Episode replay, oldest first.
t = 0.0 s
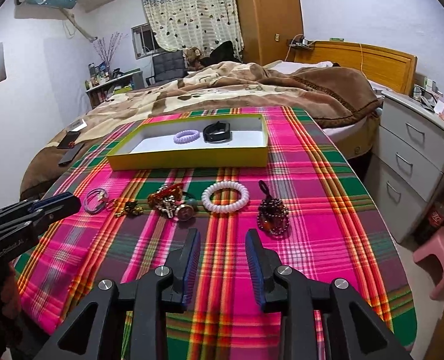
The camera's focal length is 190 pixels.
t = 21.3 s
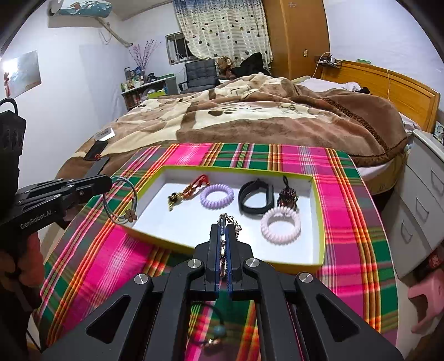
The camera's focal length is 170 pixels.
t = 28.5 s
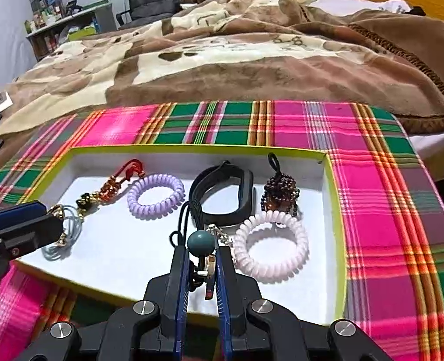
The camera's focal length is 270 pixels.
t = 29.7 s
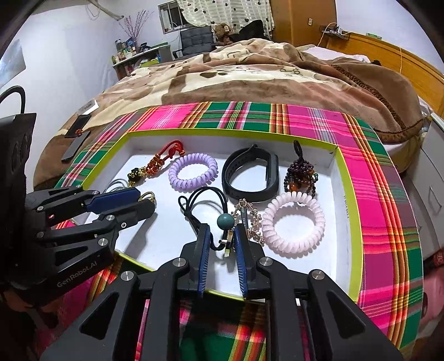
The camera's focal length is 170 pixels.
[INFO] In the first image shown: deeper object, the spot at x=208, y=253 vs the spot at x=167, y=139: spot at x=167, y=139
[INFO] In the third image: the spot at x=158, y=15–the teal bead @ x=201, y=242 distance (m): 2.37
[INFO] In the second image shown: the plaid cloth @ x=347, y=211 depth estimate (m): 0.22
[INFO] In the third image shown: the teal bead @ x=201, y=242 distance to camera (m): 0.12
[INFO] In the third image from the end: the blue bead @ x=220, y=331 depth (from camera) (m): 0.12
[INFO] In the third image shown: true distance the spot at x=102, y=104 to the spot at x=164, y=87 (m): 0.16
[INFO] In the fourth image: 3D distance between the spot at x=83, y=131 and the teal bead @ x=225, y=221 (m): 0.74
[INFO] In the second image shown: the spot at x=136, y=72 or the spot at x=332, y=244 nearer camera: spot at x=332, y=244
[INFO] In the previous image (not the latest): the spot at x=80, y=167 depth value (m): 0.29
